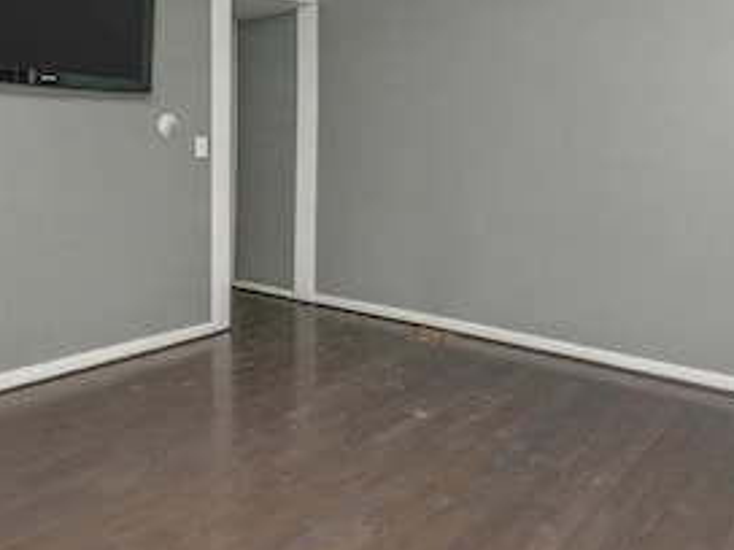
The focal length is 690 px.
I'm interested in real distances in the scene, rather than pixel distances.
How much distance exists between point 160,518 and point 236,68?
408 centimetres

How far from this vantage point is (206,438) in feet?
9.49

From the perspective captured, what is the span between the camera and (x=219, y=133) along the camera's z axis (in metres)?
4.19

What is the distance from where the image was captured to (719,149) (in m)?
3.47

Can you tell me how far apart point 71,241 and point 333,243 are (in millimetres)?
2001

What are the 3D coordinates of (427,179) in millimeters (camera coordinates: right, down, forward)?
(368, -647, 4476)

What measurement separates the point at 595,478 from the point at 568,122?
1971 millimetres

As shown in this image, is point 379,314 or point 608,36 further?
point 379,314

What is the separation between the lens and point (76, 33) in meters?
3.23

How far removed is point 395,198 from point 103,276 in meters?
1.96

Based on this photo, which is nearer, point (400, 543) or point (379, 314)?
point (400, 543)

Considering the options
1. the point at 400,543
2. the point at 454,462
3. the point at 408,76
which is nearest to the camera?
the point at 400,543

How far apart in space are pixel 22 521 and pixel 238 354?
183 cm

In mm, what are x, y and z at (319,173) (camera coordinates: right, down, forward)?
(-373, -775, 5044)

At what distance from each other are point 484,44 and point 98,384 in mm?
2905

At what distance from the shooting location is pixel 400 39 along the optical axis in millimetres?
4424

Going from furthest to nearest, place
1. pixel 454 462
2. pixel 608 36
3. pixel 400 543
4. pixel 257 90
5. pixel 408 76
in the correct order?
pixel 257 90 > pixel 408 76 > pixel 608 36 > pixel 454 462 > pixel 400 543

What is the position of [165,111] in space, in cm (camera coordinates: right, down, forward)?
(-120, -97, 386)

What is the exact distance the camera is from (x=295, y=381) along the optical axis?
359 centimetres

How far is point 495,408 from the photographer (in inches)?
132

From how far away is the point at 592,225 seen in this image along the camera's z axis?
390cm

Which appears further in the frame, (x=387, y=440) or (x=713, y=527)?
(x=387, y=440)

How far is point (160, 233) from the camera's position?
397cm
